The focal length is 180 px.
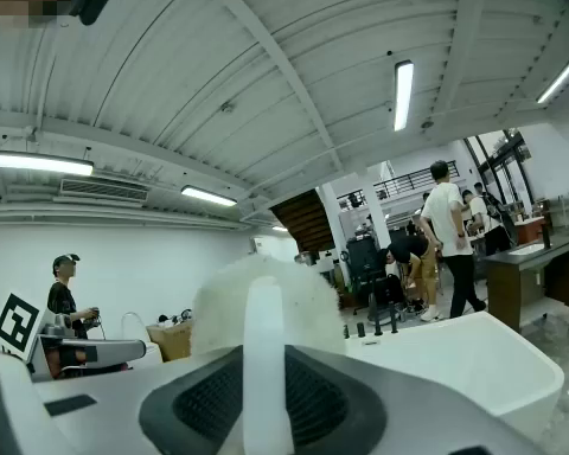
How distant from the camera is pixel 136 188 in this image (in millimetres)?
2104

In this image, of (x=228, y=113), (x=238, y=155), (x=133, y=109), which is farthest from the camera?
(x=238, y=155)

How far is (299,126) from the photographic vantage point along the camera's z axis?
2.306m

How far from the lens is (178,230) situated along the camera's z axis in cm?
333.2

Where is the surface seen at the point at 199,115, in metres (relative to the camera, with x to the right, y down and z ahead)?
(-0.856, -1.209, 1.660)

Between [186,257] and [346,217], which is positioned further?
[346,217]

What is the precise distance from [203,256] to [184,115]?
2.886 m

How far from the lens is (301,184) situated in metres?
3.880

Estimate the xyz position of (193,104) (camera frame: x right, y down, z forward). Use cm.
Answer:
(-85.5, -124.3, 151.0)

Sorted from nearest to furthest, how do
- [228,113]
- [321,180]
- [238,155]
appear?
[228,113]
[238,155]
[321,180]

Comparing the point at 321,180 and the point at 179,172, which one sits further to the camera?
the point at 321,180

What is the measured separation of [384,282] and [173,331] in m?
3.313

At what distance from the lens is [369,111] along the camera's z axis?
7.389 feet

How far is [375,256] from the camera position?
3383mm

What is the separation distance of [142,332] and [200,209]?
269.6cm

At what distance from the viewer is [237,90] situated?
1540 mm

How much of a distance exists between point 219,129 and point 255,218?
120.81 inches

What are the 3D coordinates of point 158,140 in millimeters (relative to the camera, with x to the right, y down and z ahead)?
(-1403, -1046, 1713)

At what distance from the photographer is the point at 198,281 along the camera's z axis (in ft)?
10.959

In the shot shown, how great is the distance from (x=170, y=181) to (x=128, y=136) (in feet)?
3.557

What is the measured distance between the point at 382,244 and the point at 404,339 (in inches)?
99.38

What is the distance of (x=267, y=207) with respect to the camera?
423.2 centimetres

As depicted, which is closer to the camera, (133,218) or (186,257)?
(133,218)
